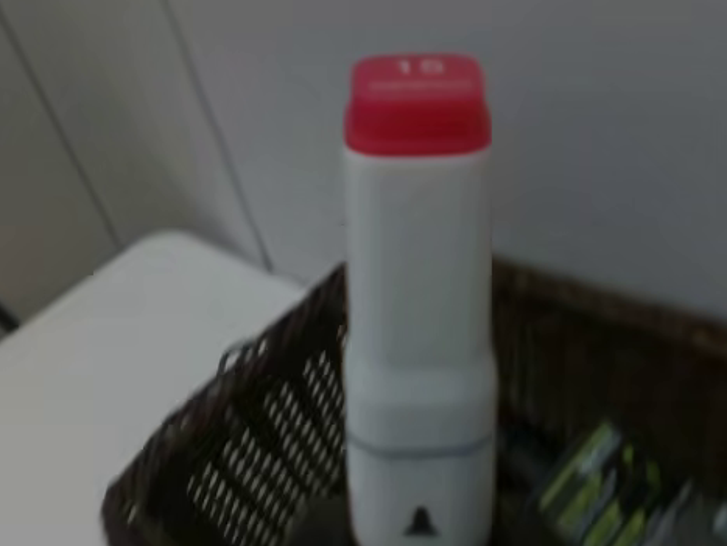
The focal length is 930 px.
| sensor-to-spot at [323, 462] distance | 0.495 m |
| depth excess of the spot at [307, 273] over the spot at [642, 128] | 0.314 m |
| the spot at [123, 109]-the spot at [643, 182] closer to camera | the spot at [643, 182] |
